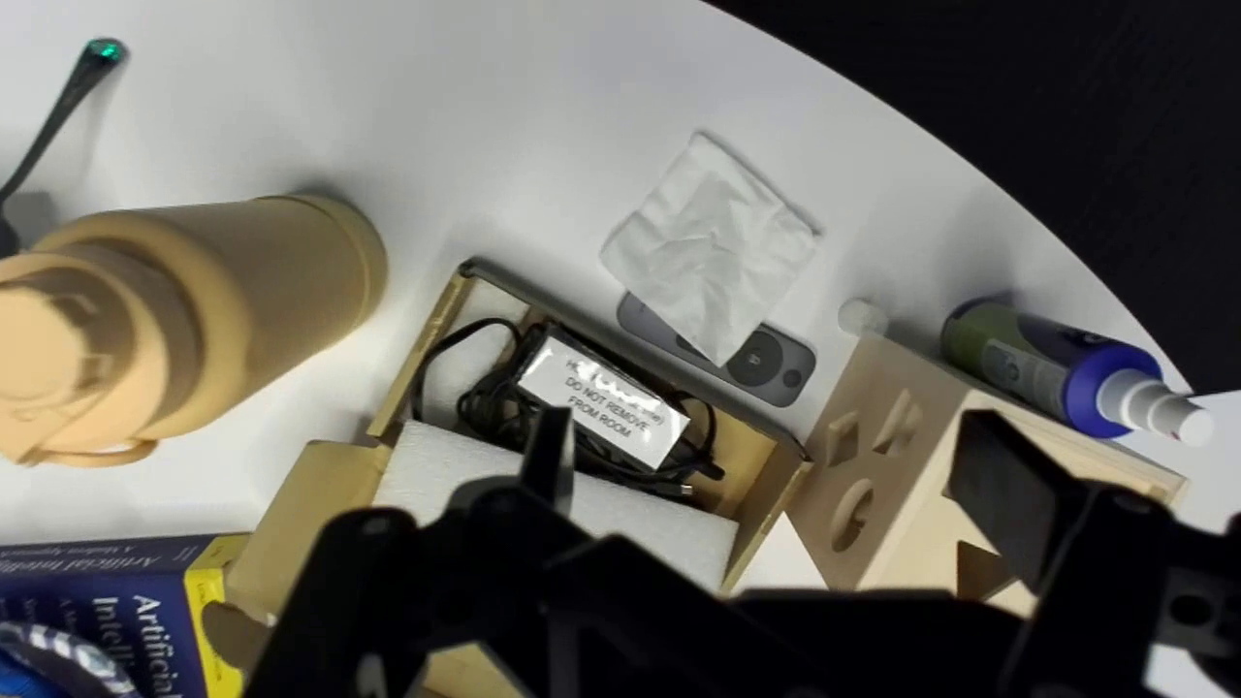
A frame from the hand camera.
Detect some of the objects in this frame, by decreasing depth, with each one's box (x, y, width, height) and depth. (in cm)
- open cardboard box: [207, 261, 604, 437], 50.6 cm
- gray remote control: [618, 293, 197, 114], 48.7 cm
- white foam block: [422, 279, 106, 149], 46.4 cm
- blue book: [0, 535, 247, 163], 46.3 cm
- white tissue: [601, 133, 216, 232], 45.8 cm
- black power adapter: [409, 318, 316, 181], 44.5 cm
- white foam block: [373, 422, 364, 170], 44.0 cm
- wooden shape sorter box: [787, 335, 401, 281], 39.3 cm
- beige water bottle: [0, 196, 387, 270], 22.7 cm

